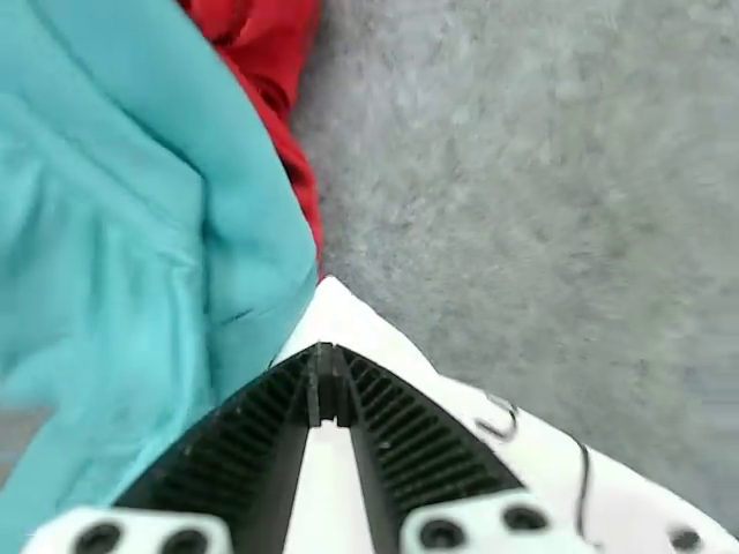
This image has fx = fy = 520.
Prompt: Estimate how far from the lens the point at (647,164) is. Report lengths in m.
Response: 0.168m

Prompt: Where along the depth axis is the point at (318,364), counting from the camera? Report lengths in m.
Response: 0.119m

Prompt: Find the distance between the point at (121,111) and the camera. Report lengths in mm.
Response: 113mm

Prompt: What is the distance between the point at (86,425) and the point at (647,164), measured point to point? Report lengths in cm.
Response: 17.7cm

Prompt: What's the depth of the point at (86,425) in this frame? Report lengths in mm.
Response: 123mm

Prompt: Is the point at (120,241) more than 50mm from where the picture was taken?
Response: yep

